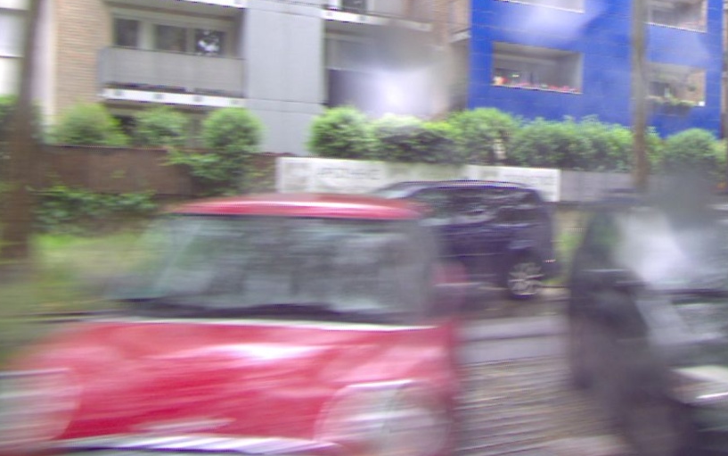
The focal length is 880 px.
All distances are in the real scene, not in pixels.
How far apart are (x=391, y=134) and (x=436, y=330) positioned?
20.4 m

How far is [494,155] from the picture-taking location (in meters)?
25.5

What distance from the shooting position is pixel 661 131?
31957 mm

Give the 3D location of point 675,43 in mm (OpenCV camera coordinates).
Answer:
(11867, -6748, 31984)

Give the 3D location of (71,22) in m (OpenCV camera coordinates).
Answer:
(-7.96, -5.46, 25.53)

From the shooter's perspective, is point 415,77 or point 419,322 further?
point 415,77

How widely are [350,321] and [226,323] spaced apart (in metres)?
0.48

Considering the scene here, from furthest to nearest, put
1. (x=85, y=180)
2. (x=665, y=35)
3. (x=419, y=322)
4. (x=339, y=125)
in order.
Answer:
1. (x=665, y=35)
2. (x=339, y=125)
3. (x=85, y=180)
4. (x=419, y=322)

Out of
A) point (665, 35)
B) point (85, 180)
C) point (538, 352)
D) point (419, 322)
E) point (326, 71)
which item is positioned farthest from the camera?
point (665, 35)

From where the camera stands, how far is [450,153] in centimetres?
2445

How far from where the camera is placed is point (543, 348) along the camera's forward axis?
8.12 metres

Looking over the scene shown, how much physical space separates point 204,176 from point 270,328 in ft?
62.5

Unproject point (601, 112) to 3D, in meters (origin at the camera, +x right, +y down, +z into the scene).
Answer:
(8.58, -3.98, 30.76)

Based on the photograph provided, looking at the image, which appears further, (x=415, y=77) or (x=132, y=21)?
(x=132, y=21)

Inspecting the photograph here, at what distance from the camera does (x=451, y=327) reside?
4.28 m

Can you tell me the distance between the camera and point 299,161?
906 inches

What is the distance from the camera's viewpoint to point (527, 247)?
12.8 metres

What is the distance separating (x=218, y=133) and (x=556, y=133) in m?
10.5

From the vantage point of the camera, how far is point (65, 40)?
83.6 ft

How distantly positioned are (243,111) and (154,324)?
19513 millimetres

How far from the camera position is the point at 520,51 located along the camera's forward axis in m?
31.2

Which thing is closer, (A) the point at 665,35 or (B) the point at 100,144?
(B) the point at 100,144

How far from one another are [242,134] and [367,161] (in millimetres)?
3377
